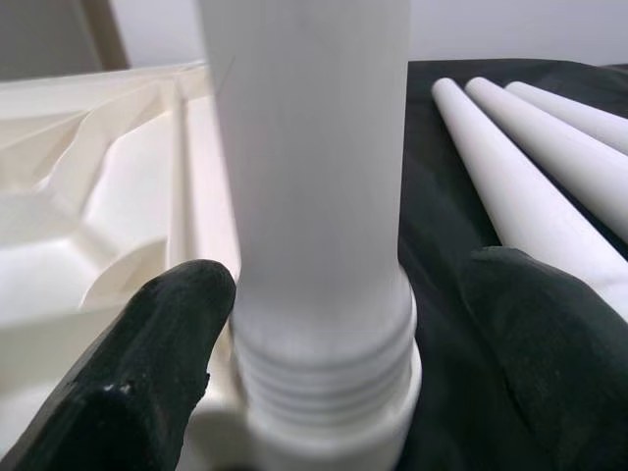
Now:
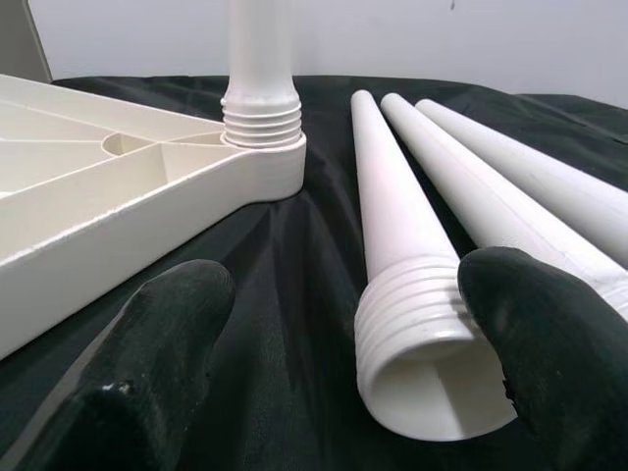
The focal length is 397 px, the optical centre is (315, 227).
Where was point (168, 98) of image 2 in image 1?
hidden
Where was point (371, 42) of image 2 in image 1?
[447, 24]
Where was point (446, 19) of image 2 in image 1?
out of view
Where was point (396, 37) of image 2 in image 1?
[474, 16]
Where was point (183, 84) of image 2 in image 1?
hidden
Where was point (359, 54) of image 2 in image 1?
[434, 37]
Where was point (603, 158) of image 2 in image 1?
out of view
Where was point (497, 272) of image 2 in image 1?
on the gripper
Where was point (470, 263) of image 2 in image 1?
on the gripper
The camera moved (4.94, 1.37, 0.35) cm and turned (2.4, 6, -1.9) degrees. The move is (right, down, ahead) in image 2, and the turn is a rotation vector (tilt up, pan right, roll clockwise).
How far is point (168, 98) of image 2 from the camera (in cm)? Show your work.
In image 1: hidden, so can't triangulate
Depth by eye ≈ 45.8 cm
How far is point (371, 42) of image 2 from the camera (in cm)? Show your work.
In image 1: (447, 24)
Lens distortion: small
Corrected for the turn = (447, 24) rotated by (-2.4, -6, 1.9) degrees = (406, 54)
Shift in x = 406 − 371 = 35 px
Pixels from centre = 406 − 315 = 91 px
Depth = (focal length × move right − pixels from centre × move ahead) / shift = (397 × 4.94 − 91 × 0.35) / 35 = (1961.18 − 31.85) / 35 = 1929.33 / 35 = 55.1 cm
